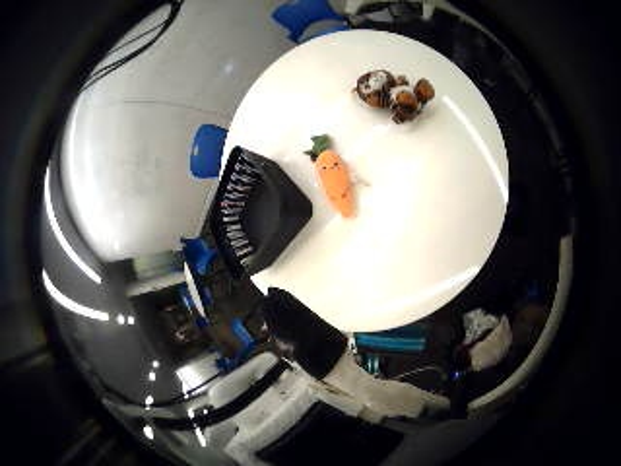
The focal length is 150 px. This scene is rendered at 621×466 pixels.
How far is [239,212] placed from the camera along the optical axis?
0.582m

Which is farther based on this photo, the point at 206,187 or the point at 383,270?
the point at 206,187

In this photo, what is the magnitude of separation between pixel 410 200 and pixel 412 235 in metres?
0.070

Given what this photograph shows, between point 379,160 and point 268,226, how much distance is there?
388 mm

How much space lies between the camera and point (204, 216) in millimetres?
2998

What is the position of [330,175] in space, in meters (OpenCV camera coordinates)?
(0.048, -0.111, 0.287)

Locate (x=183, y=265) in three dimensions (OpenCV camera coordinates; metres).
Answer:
(-4.698, 1.323, 4.415)

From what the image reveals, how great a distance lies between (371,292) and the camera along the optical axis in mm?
319

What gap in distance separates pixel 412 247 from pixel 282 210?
27.1 cm

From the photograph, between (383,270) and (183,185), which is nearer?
(383,270)

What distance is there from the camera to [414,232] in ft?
0.830

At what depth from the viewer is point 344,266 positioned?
1.167 feet

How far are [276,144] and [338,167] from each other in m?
0.275

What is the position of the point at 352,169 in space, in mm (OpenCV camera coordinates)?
(102, -138, 313)

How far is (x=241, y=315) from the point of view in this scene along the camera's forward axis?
2.535 m

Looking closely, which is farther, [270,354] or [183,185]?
[183,185]

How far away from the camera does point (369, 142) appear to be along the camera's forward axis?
0.279 metres

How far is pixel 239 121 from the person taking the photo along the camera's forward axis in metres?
0.565

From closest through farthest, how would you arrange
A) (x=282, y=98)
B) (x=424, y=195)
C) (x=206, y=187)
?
(x=424, y=195)
(x=282, y=98)
(x=206, y=187)

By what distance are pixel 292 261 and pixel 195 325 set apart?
28.477 ft

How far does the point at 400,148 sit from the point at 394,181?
0.072 metres

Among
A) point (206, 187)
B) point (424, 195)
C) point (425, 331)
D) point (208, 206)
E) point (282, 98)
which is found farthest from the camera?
point (208, 206)

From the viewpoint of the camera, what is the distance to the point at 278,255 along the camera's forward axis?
468 millimetres
